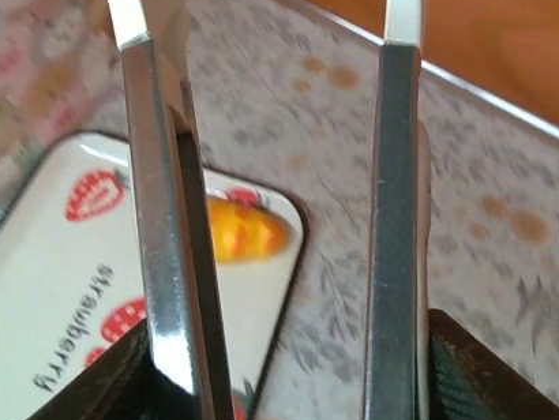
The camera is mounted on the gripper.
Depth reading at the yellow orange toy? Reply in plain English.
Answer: 18.2 inches.
